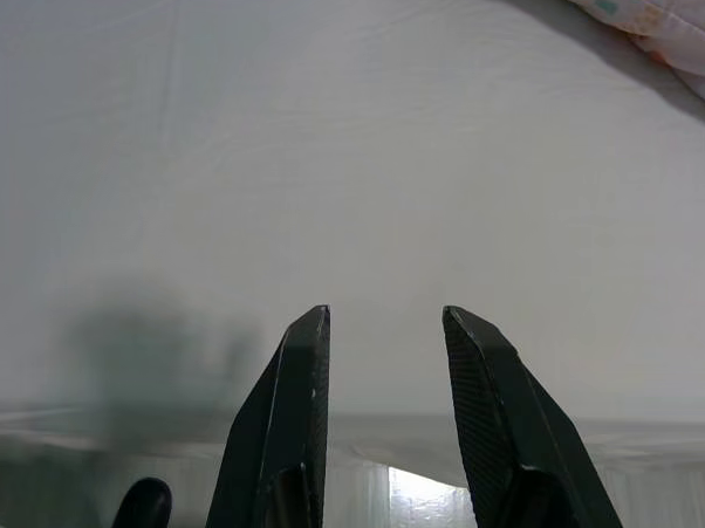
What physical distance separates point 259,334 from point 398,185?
0.147 metres

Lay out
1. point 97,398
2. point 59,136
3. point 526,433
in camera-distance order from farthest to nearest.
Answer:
point 59,136 → point 97,398 → point 526,433

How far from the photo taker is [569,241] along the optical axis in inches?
13.53

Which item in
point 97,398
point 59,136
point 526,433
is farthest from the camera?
point 59,136

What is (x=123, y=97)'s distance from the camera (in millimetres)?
371

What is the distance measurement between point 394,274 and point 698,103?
0.285 m

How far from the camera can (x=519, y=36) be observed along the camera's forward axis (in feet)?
1.293

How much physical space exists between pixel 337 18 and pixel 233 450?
0.404 meters

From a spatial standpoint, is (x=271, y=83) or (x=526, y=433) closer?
(x=526, y=433)

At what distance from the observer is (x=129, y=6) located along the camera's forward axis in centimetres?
40.2

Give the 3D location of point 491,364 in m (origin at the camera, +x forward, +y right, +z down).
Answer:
(0.085, 0.025, 0.018)

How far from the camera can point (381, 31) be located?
39.5cm

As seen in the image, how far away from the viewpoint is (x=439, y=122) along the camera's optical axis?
1.210 feet

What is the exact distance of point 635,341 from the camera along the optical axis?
0.326 metres

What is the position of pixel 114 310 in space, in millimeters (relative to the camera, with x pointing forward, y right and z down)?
(319, -162, 32)

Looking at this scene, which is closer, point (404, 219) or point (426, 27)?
point (404, 219)

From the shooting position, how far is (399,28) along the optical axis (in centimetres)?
39.6

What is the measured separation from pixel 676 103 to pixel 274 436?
1.430ft

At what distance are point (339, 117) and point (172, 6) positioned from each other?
18.3cm

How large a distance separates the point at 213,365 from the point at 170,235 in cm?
9.8

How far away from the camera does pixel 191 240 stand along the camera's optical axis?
0.336 meters

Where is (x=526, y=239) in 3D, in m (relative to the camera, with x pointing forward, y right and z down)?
(0.343, 0.125, -0.018)

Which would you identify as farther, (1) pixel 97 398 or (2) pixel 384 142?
(2) pixel 384 142
